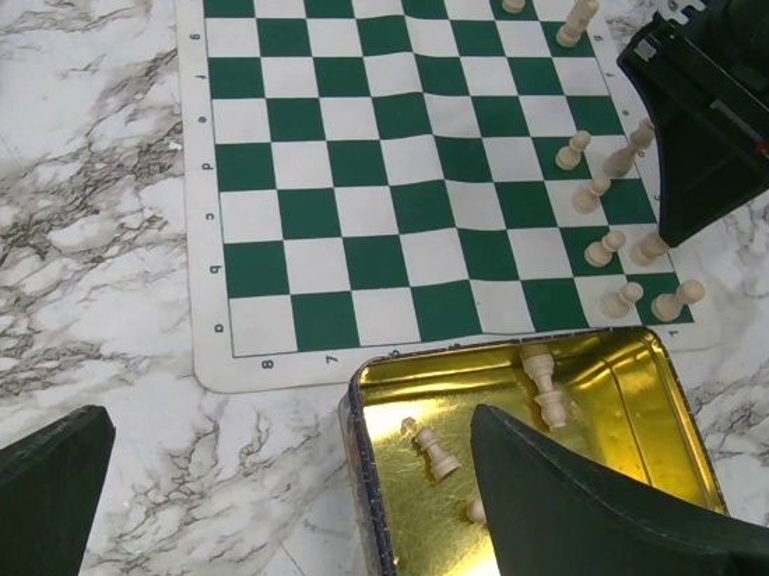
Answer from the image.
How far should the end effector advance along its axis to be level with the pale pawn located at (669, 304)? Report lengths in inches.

About 7.1 in.

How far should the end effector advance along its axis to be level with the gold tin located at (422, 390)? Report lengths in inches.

About 4.7 in.

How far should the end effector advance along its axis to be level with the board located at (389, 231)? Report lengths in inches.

About 8.7 in.

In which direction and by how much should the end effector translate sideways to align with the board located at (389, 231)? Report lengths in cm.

Looks like 5.4 cm right.

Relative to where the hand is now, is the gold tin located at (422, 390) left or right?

Right!

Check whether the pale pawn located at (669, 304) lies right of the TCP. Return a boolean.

true

